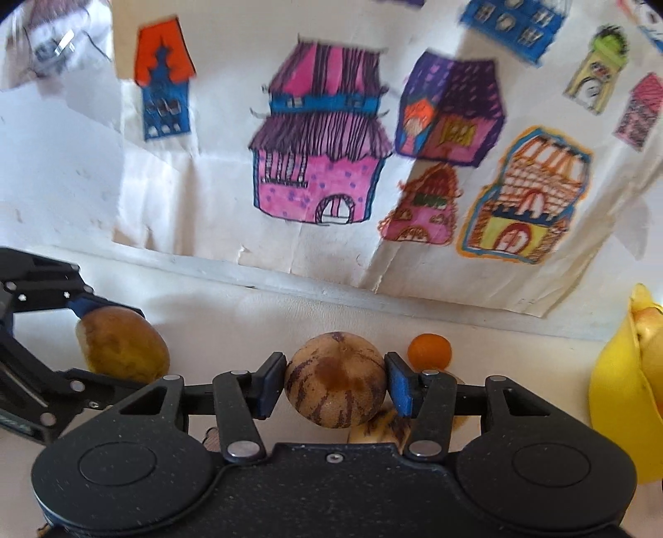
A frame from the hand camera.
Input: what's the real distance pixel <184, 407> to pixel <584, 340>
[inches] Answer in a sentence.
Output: The real-world distance between pixel <184, 407> and pixel <584, 340> is approximately 15.4 inches.
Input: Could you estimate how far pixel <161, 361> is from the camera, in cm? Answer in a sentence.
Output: Pixel <161, 361> lies at roughly 15.4 centimeters from the camera.
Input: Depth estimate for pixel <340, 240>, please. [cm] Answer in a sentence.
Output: Along the camera's viewing axis, pixel <340, 240> is 19.6 centimeters out.
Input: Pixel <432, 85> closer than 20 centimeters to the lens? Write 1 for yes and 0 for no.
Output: 1
